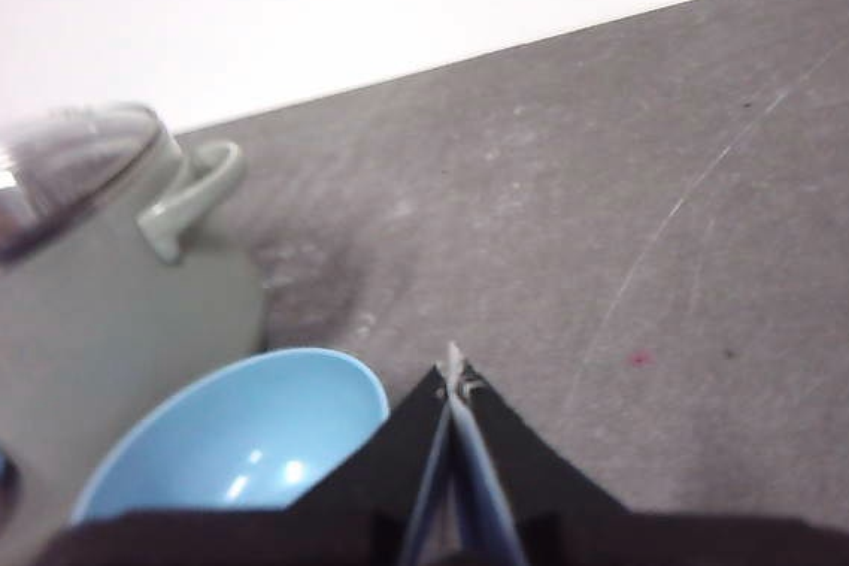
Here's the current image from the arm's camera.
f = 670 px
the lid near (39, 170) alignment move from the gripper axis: left by 244mm and down by 29mm
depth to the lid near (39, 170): 400mm
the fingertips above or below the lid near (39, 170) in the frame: below
